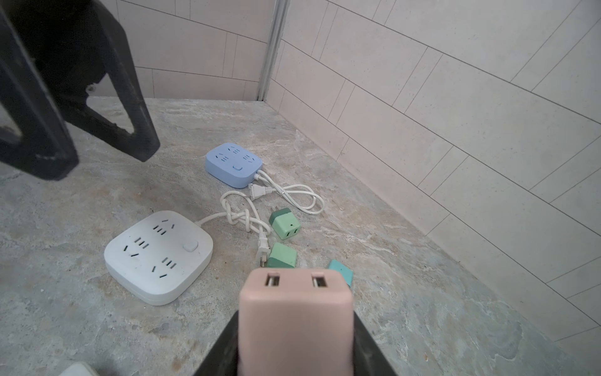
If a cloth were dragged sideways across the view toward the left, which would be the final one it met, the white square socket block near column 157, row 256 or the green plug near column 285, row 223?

The white square socket block.

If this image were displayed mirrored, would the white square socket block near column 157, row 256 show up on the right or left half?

Right.

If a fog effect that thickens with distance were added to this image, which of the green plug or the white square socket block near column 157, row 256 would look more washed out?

The green plug.

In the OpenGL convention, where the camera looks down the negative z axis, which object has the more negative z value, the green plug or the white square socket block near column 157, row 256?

The green plug.

